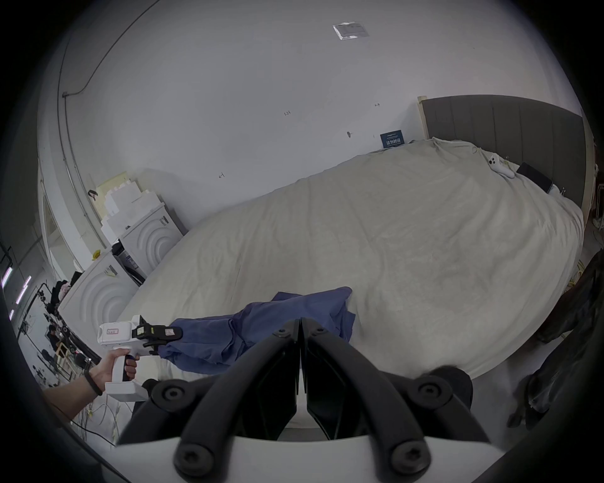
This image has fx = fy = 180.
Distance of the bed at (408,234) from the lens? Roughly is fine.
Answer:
36 centimetres
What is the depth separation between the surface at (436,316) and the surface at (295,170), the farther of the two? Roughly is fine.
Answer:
102 centimetres
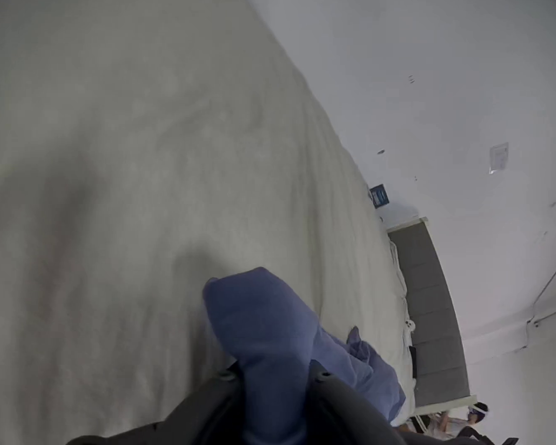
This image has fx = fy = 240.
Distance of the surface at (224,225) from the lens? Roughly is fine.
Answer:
21 centimetres
